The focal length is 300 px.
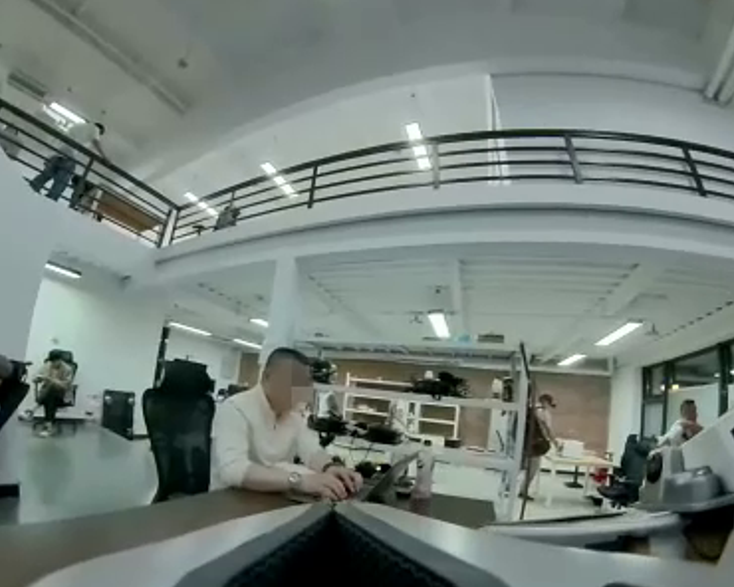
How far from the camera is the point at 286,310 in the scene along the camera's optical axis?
2.69 metres

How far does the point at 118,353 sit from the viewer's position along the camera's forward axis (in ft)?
12.68

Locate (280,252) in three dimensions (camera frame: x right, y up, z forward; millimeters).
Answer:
(-853, 425, 2961)

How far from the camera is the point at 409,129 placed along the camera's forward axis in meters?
5.01

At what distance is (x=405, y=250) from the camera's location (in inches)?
101.61

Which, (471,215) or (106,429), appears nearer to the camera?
(471,215)

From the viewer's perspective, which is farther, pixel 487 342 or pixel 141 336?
pixel 141 336

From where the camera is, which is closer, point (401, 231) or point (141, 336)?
point (401, 231)

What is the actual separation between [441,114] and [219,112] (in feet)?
12.21

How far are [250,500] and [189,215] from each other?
15.331 feet

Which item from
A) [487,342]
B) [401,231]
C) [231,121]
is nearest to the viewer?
[487,342]

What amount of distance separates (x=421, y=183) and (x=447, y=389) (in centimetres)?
200.3

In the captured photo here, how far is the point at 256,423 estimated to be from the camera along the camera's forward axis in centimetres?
99.1

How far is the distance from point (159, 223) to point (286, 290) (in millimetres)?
2883

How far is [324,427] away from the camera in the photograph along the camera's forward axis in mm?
2425

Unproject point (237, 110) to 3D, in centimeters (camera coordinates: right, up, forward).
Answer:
(-197.2, 304.6, 437.6)

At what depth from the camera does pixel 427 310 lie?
460.0cm

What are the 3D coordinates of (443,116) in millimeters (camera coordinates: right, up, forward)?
(1348, 3115, 5058)

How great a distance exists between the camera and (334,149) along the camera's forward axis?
19.310 ft

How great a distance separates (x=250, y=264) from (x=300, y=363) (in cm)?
231.0

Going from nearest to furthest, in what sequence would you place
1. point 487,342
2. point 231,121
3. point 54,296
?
point 487,342
point 54,296
point 231,121

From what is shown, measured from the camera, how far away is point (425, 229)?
8.207 feet

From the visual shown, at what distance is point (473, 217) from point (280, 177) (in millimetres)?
2815
